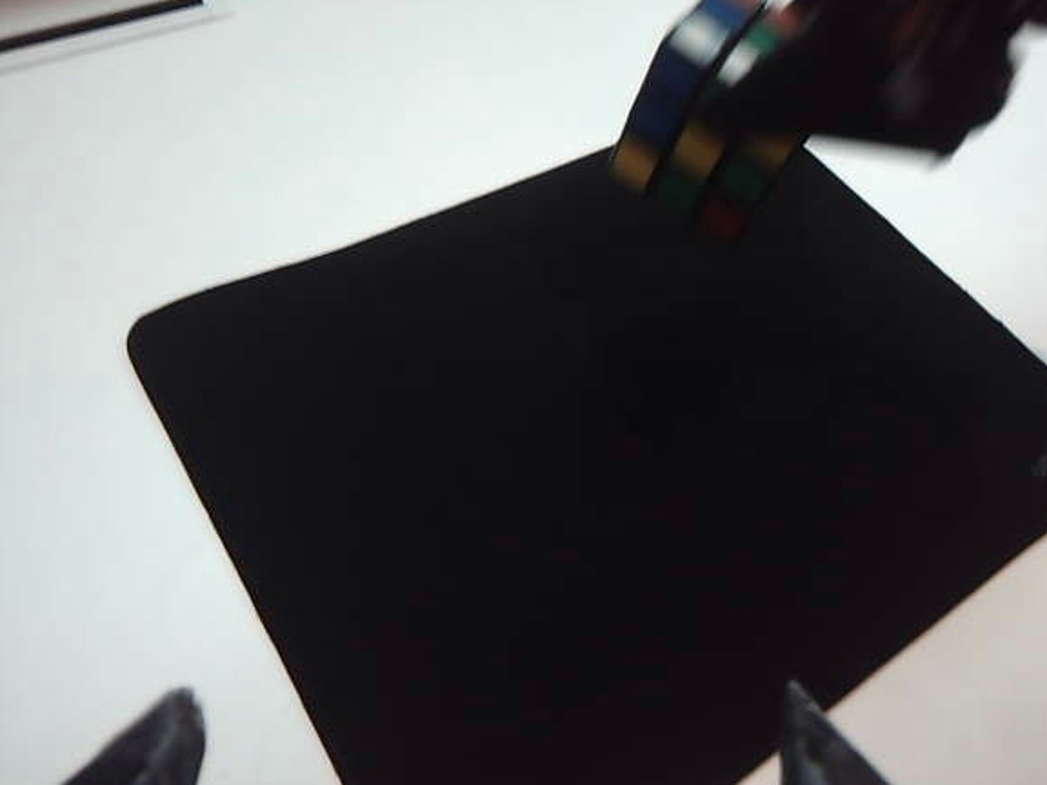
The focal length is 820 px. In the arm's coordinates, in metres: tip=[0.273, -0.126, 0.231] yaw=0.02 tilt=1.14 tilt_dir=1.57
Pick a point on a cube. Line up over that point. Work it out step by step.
Cube: at (697, 115)
Where the gripper would land: below the picture
Error right in the picture ≈ 0.054 m
Error up in the picture ≈ 0.213 m
Picture right, in the arm's axes = (cos(yaw), sin(yaw)) = (cos(0.02), sin(0.02)) = (1.000, 0.020)
Picture up, in the arm's axes = (-sin(yaw), cos(yaw)) = (-0.020, 1.000)
Move = error right · picture right + error up · picture up = 0.054 · (1.000, 0.020) + 0.213 · (-0.020, 1.000) = (0.050, 0.214) m
Goal = tip + move = (0.273, -0.126) + (0.050, 0.214) = (0.323, 0.088) m
Length of the move = √(0.050² + 0.214²) = 0.220 m
Lined up to begin with (within 0.02 m)? 0.220 ≥ 0.02, so no
